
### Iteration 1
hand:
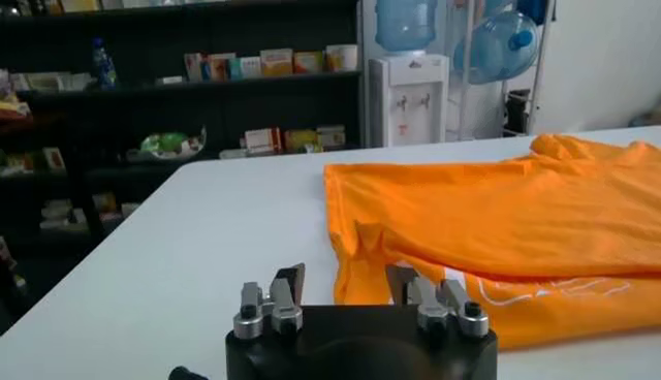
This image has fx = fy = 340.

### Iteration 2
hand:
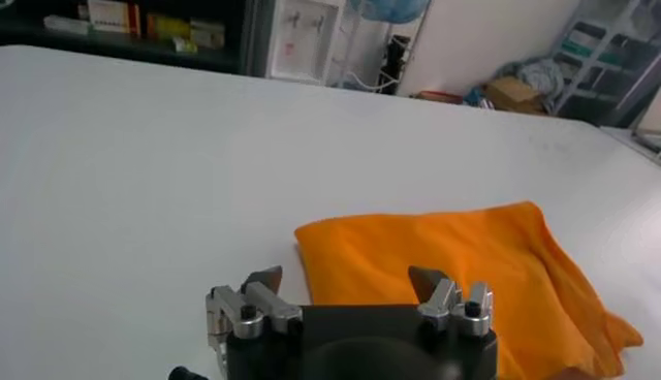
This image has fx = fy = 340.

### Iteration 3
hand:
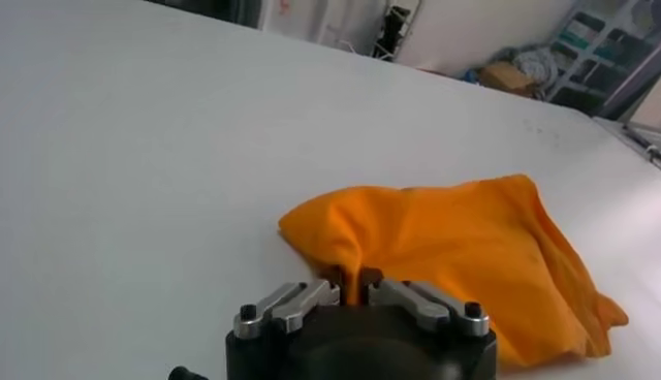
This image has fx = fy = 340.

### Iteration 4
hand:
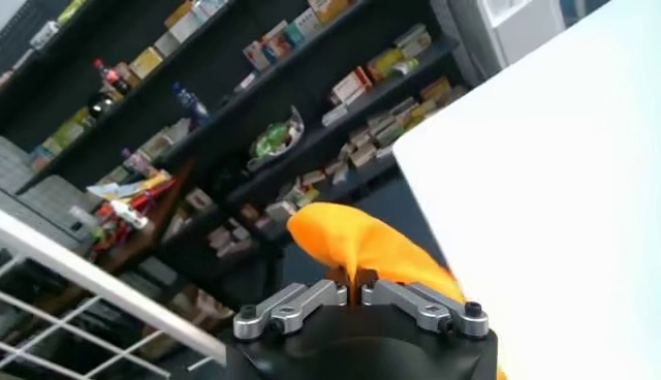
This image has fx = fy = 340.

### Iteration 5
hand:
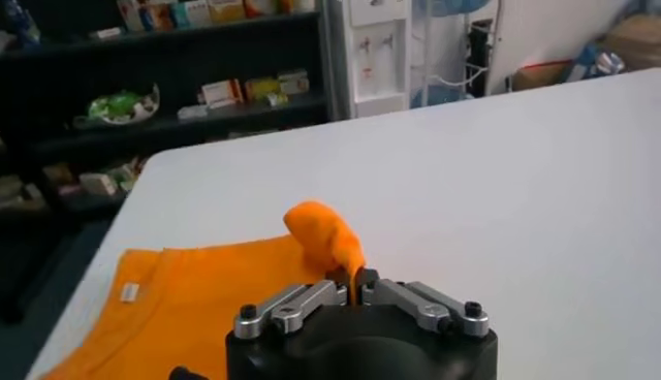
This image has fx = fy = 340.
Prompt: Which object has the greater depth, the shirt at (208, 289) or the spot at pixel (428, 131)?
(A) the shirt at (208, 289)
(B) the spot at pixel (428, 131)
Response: B

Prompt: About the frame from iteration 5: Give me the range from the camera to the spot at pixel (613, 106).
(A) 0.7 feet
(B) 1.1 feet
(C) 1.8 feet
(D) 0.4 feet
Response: C

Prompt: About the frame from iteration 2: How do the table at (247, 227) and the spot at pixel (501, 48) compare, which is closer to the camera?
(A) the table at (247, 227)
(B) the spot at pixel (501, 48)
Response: A

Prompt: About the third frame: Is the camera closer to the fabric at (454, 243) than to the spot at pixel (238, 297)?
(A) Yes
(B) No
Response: B

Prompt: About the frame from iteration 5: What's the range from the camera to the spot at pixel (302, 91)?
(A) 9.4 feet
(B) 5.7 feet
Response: B

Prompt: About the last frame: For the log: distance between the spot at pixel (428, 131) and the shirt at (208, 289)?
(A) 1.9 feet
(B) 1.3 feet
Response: B

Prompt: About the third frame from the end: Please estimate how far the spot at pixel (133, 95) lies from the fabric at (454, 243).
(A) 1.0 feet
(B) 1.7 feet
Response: A

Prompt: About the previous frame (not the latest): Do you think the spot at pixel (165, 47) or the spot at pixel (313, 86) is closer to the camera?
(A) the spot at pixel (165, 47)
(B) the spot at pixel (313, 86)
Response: A

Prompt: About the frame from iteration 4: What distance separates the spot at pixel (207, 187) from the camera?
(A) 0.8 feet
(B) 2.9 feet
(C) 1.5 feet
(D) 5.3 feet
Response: D

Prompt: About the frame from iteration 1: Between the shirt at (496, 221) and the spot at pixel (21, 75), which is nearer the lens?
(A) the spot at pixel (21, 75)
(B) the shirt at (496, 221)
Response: B

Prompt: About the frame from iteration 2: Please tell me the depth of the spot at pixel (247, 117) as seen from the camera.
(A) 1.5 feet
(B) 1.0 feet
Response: A

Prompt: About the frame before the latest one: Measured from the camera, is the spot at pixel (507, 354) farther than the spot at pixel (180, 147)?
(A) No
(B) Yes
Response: A

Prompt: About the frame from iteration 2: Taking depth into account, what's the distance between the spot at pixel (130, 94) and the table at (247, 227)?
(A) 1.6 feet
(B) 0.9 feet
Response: B

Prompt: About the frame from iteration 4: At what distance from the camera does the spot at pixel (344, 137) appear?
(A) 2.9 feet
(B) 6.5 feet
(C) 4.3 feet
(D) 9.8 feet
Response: B

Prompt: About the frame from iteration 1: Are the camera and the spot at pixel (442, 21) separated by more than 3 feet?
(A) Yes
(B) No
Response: A

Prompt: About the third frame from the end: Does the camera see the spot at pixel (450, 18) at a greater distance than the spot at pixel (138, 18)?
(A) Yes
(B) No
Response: A

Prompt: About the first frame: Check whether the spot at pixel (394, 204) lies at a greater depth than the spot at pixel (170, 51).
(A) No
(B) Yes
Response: A

